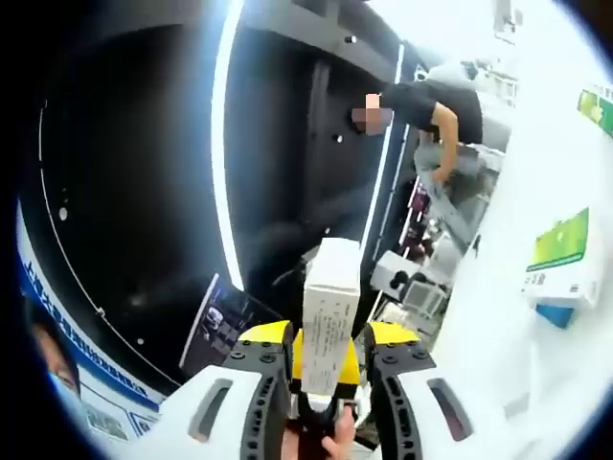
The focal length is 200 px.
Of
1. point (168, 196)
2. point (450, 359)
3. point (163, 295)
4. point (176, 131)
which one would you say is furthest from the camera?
point (163, 295)

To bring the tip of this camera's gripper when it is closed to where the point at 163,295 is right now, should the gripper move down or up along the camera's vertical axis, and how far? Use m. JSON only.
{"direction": "down", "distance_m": 0.613}

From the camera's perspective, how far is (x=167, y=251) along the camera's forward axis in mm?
1546

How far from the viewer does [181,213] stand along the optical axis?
156.4 centimetres

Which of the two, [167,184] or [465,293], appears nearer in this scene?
[465,293]

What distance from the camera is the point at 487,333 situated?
263mm

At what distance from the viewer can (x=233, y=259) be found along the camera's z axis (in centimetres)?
197.9

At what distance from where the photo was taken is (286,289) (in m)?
3.249

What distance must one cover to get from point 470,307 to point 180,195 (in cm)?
213.5

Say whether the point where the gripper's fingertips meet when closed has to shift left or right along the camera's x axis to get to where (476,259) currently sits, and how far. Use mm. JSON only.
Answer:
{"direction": "right", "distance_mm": 576}

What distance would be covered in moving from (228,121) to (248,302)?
67.51 inches

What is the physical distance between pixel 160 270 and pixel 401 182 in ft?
17.057

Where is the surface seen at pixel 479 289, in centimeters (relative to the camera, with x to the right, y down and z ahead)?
(43.8, 16.1, 45.0)

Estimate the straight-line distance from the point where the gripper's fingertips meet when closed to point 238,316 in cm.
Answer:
72.9

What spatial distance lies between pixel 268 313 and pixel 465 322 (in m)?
0.669

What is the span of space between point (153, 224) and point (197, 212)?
0.484m

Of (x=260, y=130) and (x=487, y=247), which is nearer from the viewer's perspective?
(x=487, y=247)

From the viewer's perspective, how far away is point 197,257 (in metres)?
1.835

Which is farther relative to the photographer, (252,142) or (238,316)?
(252,142)

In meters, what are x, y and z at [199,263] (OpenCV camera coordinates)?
(-1.379, 0.315, 1.871)

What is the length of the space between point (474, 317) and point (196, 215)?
84.55 inches

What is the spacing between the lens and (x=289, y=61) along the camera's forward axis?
1663 mm

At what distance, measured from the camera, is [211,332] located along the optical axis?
2.242 ft

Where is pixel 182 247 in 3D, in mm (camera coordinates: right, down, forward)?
(-1465, 140, 1673)

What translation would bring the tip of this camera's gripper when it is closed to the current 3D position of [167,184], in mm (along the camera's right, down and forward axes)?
(-1441, -497, 1230)

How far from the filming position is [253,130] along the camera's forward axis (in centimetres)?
181.4

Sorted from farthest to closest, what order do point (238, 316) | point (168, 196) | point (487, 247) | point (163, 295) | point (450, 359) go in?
point (163, 295) → point (168, 196) → point (238, 316) → point (487, 247) → point (450, 359)
